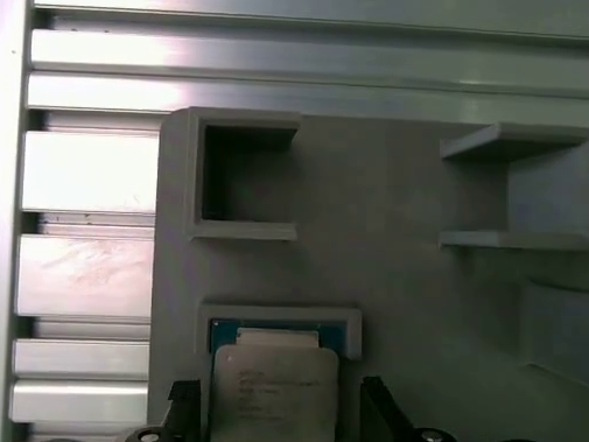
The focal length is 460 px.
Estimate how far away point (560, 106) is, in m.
0.188
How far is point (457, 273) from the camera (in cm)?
17.7
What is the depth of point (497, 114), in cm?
18.7
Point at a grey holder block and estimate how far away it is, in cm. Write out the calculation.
Position in the image: (548, 169)
Endpoints: (520, 247), (521, 124)
Size in pixels = √((521 - 520)² + (247 - 124)²) = 123 px
Real size ≈ 3.8 cm
Distance from the camera = focal length × real size / size in pixels = 460 × 3.8 / 123 = 14.2 cm
